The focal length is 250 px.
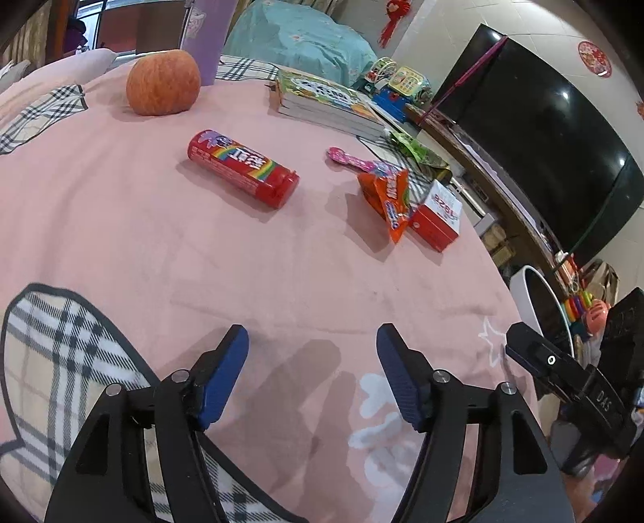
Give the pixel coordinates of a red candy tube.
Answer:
(241, 169)

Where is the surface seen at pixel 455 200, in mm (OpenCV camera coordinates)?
(173, -76, 254)

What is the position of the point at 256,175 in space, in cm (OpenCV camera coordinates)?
(-3.7, -6.2, 16.2)

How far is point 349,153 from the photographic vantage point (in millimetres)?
278

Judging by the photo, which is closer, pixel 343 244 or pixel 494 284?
pixel 343 244

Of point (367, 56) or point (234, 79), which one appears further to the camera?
point (367, 56)

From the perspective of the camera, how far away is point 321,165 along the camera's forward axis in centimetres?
23.8

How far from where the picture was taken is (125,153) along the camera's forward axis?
15.4 centimetres

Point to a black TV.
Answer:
(543, 133)

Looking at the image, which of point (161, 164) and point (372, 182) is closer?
point (161, 164)

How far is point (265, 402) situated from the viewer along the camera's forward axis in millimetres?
104

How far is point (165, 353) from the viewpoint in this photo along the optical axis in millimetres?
99

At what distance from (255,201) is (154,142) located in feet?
0.395

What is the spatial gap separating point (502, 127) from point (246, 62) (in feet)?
4.008

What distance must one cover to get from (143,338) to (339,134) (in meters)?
0.320

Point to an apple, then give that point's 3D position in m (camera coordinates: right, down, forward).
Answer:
(162, 83), at (-0.154, -0.190, 0.173)

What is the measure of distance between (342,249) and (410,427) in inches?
5.16

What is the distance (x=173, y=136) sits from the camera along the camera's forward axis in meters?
0.187

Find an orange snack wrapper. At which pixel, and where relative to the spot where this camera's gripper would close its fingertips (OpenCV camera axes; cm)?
(389, 197), offset (6.7, -9.2, 6.8)

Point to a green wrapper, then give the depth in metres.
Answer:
[419,151], 0.325 metres

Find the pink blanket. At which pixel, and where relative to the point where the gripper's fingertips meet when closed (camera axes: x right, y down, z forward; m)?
[201,262], offset (-0.062, -0.036, 0.003)

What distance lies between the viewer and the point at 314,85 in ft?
1.136

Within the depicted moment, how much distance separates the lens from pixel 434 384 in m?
0.069
